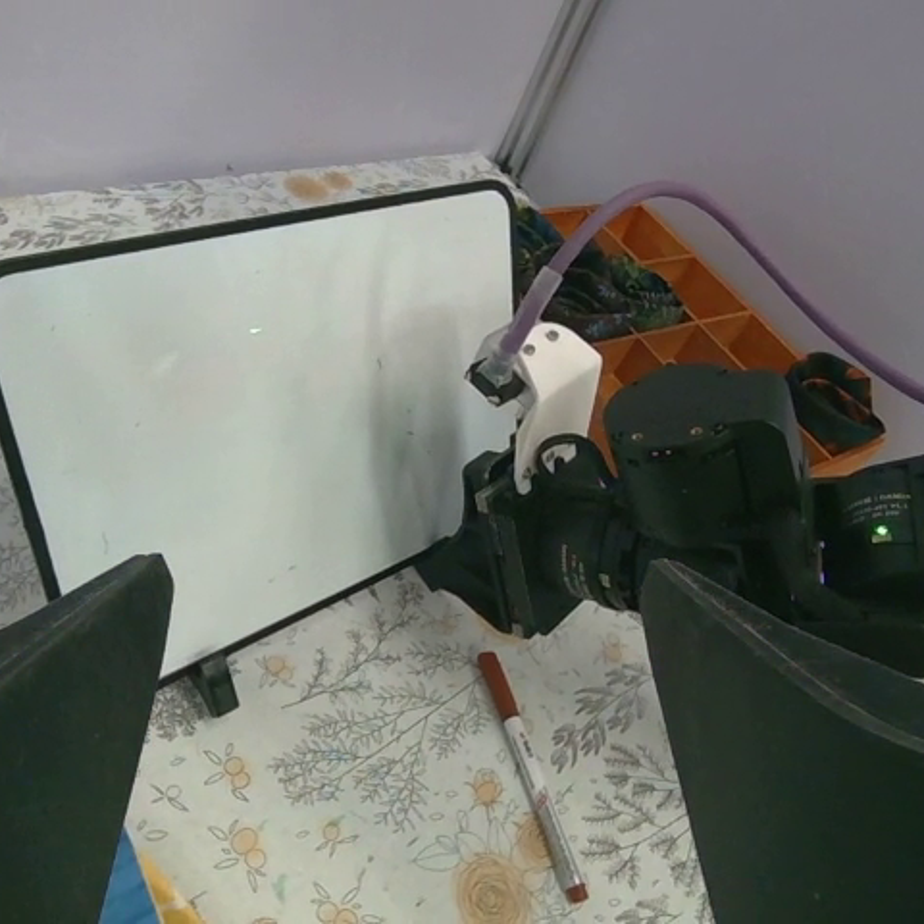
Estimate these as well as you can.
**How far to the left or right of where the gripper is pointing is the marker at [563, 855]? Give it in mm. Answer in JSON. Use signs: + is right.**
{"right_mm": 77}

**How far in the gripper's pointing direction does the marker at [563, 855] lie beyond the fingertips? Give it in mm. Answer in JSON.**
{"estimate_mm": 43}

**The whiteboard at [245, 422], left or right of the fingertips, and how much? Give it in mm. Answer in JSON. Positive means right.**
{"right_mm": -82}

